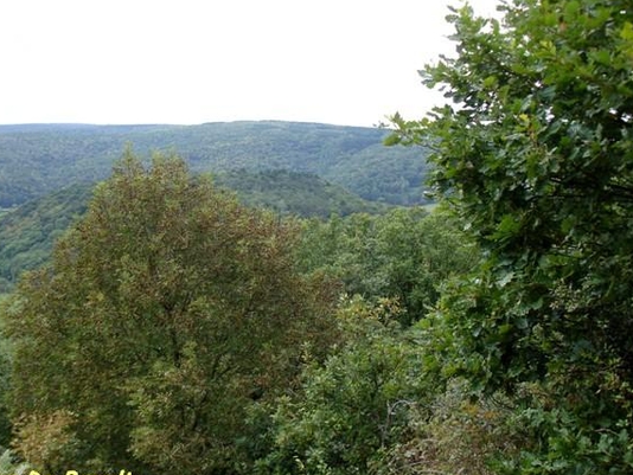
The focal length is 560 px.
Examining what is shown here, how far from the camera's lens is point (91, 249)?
1437 cm

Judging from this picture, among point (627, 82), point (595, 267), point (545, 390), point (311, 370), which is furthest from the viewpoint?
point (311, 370)

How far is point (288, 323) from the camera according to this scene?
587 inches

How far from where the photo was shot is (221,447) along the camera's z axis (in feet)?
41.2

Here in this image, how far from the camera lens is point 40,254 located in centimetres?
4858

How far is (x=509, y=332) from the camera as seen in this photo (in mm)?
4550

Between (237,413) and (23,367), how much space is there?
5.96 meters

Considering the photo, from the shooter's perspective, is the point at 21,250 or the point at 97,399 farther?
the point at 21,250

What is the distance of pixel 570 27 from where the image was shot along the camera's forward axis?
3.67 meters

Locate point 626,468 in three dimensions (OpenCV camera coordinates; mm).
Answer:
(2166, 1615, 3953)

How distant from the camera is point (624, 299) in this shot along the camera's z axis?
4.53 meters

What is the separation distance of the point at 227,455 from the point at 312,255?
16027 millimetres

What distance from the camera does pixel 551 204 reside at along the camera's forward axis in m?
4.04

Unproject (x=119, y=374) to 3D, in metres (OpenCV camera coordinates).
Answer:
(-4.89, 3.41, 13.76)

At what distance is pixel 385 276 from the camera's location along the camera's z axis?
23312 millimetres

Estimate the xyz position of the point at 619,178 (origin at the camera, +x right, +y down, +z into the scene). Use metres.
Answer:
(2.11, -0.41, 3.91)

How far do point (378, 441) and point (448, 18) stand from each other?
22.3 feet

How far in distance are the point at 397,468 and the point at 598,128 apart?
4991 millimetres

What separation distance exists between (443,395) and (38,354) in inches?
435

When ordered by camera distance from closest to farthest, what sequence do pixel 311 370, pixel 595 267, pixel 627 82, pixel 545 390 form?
1. pixel 627 82
2. pixel 595 267
3. pixel 545 390
4. pixel 311 370

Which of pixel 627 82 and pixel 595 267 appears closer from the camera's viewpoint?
pixel 627 82

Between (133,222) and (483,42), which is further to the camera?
(133,222)

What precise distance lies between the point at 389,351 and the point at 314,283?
6.73 m
